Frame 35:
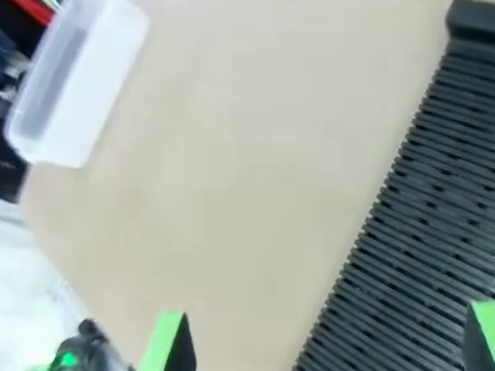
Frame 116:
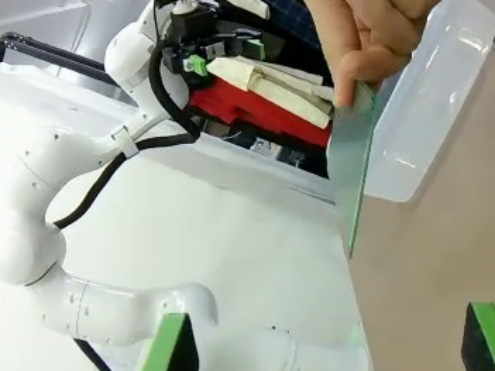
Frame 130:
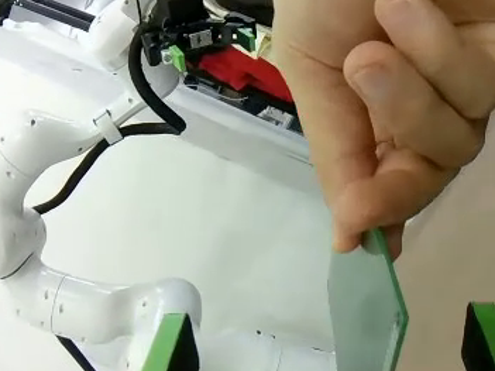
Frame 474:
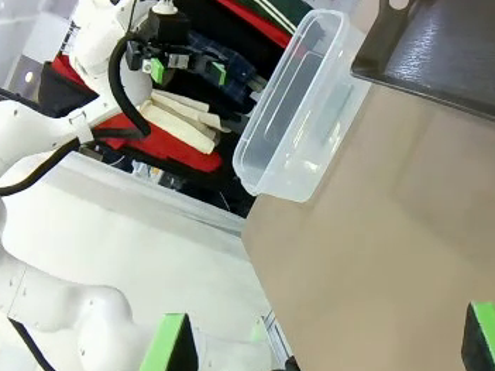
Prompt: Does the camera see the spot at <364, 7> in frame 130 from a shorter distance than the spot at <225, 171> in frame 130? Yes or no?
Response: Yes

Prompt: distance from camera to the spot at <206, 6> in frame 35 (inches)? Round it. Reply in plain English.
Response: The distance from the camera to the spot at <206, 6> in frame 35 is 31 in.

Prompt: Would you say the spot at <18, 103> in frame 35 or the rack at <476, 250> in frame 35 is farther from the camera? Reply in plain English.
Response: Seen from the camera, of the spot at <18, 103> in frame 35 and the rack at <476, 250> in frame 35 the further one is the spot at <18, 103> in frame 35.

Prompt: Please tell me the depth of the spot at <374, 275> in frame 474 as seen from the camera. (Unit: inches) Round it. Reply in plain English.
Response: The picture puts the spot at <374, 275> in frame 474 at a depth of 24 in.

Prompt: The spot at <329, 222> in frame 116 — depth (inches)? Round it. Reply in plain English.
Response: The depth of the spot at <329, 222> in frame 116 is 80 in.

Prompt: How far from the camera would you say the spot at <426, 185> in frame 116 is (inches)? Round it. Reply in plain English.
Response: The distance from the camera to the spot at <426, 185> in frame 116 comes out to 26 in.

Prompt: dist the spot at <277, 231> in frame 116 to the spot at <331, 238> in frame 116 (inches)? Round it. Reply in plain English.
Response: The spot at <277, 231> in frame 116 and the spot at <331, 238> in frame 116 are 9 in apart.

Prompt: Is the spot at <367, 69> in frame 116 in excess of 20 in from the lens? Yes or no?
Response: No

